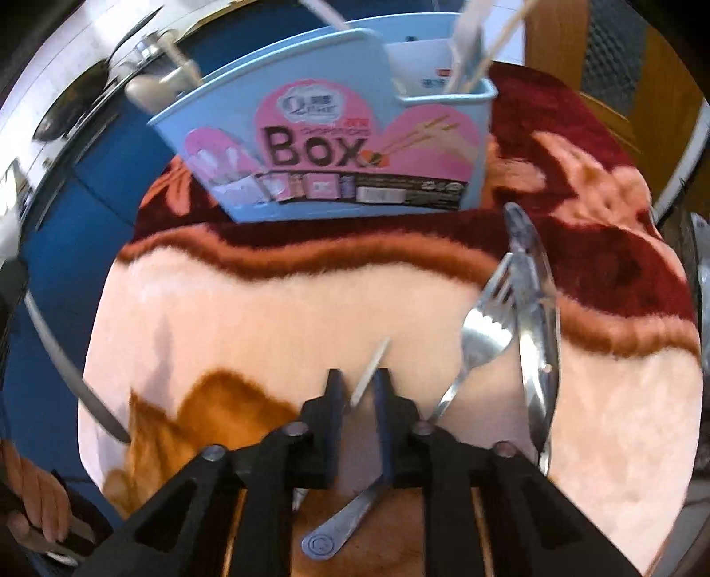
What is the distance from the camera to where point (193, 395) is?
145mm

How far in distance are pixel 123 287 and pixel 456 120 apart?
324mm

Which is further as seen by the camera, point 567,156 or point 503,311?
point 567,156

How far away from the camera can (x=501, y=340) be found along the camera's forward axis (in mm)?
111

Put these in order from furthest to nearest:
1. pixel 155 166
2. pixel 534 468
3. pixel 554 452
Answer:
pixel 155 166 > pixel 554 452 > pixel 534 468

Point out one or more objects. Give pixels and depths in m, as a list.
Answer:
- loose fork [482, 329]: 0.116 m
- long steel utensil [535, 337]: 0.096 m

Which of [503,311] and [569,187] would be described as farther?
[569,187]

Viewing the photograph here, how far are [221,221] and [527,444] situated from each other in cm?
26.0

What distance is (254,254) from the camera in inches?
6.66

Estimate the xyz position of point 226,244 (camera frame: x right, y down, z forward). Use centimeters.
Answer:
(-9.5, -4.7, 18.2)

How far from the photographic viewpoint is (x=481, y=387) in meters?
0.11

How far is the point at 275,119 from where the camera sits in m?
0.10

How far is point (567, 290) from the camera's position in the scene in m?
0.11

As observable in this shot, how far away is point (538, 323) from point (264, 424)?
0.458 feet

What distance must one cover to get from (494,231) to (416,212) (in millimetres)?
48

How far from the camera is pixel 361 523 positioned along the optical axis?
9.7 cm

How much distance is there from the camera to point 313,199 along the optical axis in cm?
15.4

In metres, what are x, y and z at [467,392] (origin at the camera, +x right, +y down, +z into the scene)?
(0.050, 0.038, 0.111)
